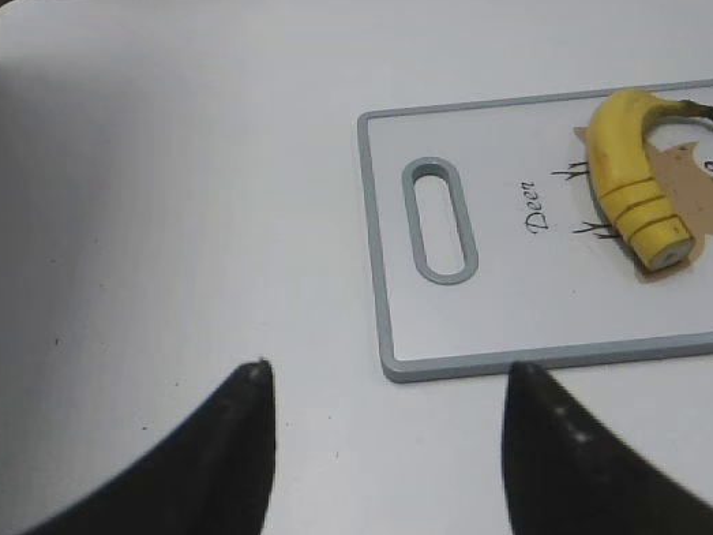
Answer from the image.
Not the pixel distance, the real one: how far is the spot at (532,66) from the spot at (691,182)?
Around 16.7 cm
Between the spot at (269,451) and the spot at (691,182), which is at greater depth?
The spot at (691,182)
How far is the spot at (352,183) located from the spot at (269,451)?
Around 37.3 cm
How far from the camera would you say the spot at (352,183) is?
Around 47.7 cm
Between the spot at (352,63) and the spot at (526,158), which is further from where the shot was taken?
The spot at (352,63)
